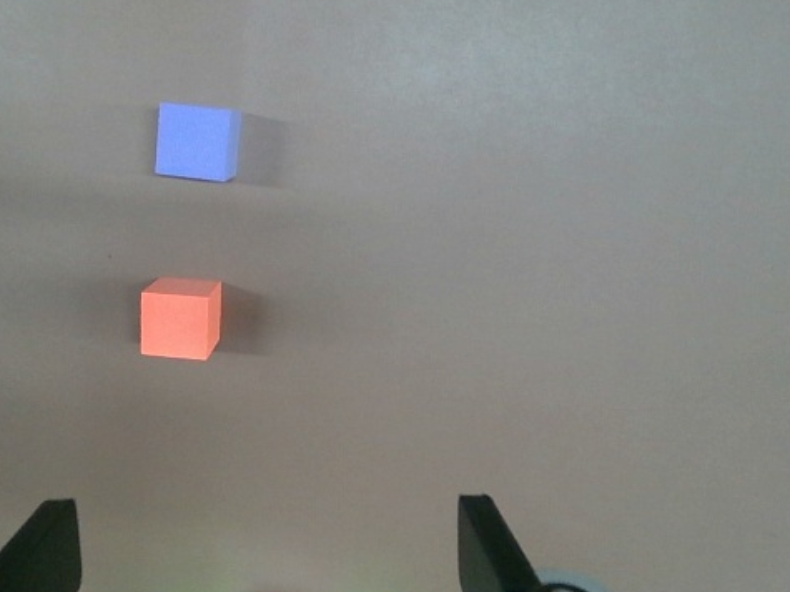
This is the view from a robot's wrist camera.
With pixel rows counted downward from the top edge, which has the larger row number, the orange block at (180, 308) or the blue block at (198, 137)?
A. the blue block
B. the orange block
B
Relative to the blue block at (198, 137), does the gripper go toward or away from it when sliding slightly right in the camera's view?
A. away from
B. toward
A
